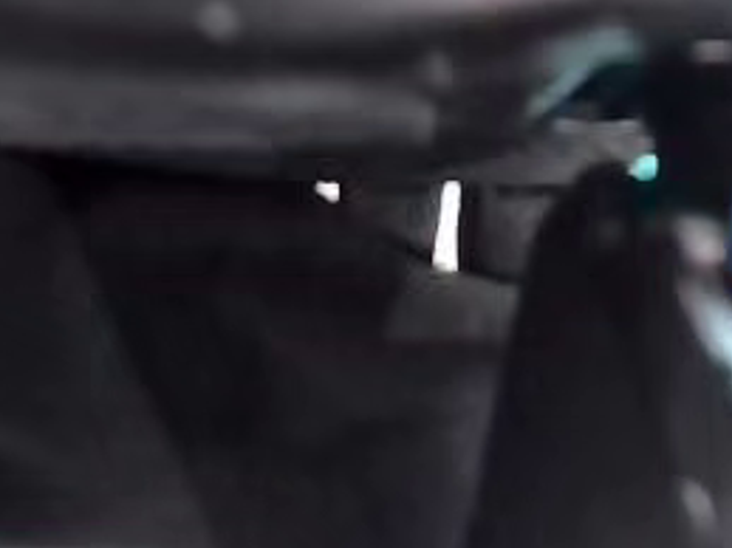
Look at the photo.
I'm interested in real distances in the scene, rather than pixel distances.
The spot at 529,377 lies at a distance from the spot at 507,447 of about 0.007 m.
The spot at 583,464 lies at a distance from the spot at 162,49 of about 0.038 m.
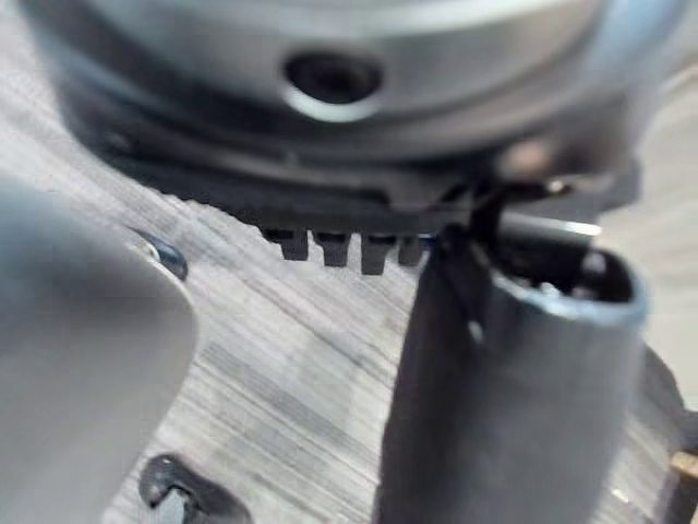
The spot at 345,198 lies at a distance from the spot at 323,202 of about 0.005 m.
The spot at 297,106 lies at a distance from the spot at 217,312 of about 0.553 m.
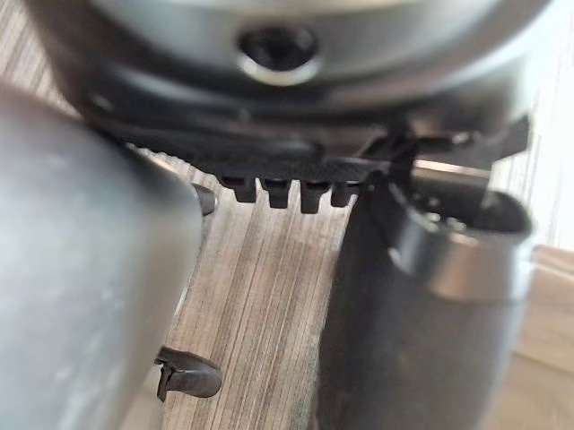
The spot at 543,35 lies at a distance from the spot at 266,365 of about 0.657 m.
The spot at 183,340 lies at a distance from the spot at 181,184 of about 0.572 m.
